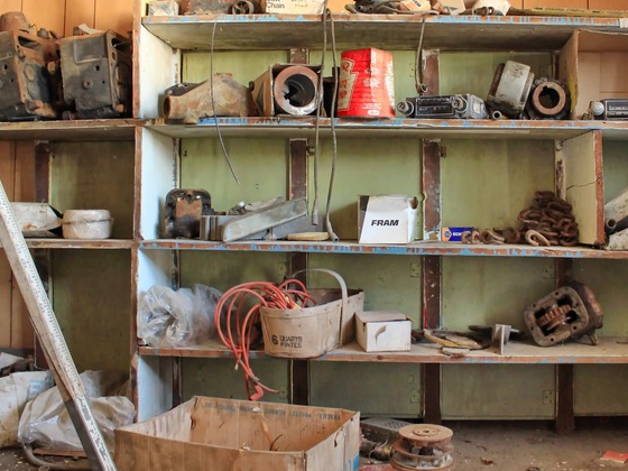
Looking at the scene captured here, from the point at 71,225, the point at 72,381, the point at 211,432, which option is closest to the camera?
the point at 72,381

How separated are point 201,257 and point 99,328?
0.66 metres

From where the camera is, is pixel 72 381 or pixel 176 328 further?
pixel 176 328

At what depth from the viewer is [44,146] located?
3077mm

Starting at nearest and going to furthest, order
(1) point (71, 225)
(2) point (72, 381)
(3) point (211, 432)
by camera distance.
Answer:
(2) point (72, 381) < (3) point (211, 432) < (1) point (71, 225)

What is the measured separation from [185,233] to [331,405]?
43.7 inches

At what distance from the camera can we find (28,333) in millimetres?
3139

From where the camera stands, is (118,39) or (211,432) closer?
(211,432)

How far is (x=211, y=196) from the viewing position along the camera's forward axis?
9.71 ft

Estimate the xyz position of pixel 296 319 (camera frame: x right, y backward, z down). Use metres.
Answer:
(-0.07, -2.32, 0.33)

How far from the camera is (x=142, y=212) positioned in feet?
8.57

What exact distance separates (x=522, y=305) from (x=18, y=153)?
8.84 feet

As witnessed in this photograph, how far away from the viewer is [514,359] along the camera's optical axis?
239cm

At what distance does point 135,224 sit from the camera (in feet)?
8.56

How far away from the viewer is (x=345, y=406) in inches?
115

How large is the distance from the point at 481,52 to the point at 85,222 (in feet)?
6.71

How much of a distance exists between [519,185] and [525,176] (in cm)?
5

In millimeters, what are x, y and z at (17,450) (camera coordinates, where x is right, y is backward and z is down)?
(-1309, -2665, 951)

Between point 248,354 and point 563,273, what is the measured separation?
5.09 feet

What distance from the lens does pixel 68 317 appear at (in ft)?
10.2

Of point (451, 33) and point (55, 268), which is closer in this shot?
point (451, 33)

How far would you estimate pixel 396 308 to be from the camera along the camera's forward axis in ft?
9.45

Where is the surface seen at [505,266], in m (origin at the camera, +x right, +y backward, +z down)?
(0.94, -2.83, 0.15)
